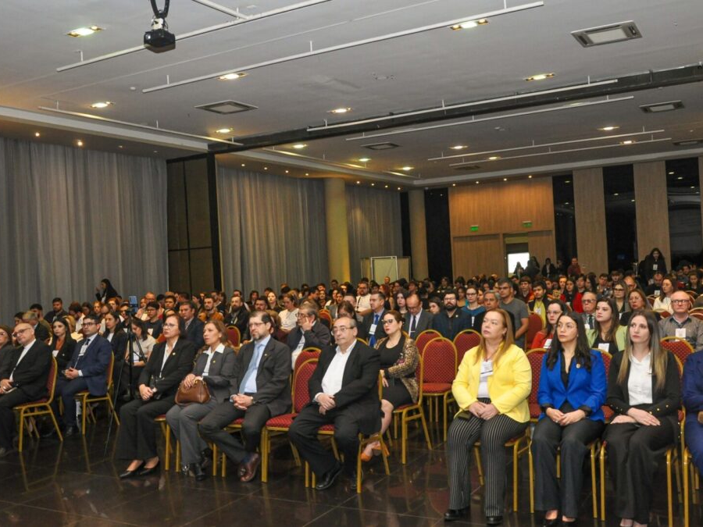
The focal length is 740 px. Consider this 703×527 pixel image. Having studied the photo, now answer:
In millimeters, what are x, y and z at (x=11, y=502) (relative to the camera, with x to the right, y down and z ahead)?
(-2478, 1744, 5503)

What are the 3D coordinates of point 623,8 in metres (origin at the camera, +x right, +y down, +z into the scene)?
(2.91, -2.73, 7.77)

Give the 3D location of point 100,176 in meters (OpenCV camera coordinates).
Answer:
(-5.13, -1.79, 15.35)

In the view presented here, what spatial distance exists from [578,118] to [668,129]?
11.0 feet

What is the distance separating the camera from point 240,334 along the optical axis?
9534mm

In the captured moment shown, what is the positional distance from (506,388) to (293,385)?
6.20ft

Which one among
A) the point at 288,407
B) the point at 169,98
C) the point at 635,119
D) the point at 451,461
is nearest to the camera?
the point at 451,461

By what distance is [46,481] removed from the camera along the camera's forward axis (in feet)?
19.7

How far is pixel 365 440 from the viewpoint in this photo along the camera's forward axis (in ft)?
18.2

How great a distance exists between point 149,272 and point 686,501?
13937mm

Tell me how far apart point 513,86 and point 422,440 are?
6.67m

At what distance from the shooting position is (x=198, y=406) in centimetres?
593

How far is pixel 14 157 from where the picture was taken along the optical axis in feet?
45.2

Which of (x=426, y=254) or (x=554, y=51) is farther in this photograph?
(x=426, y=254)

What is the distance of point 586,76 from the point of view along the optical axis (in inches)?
426

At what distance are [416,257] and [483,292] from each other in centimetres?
1487

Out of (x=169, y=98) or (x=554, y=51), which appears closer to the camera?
(x=554, y=51)

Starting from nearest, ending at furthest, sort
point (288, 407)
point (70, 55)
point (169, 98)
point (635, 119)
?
point (288, 407), point (70, 55), point (169, 98), point (635, 119)

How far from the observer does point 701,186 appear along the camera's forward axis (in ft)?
67.3

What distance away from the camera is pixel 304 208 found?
69.8 ft

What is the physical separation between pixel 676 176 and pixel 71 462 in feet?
62.1

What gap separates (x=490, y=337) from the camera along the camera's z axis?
477 centimetres

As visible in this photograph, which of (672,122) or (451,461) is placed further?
(672,122)
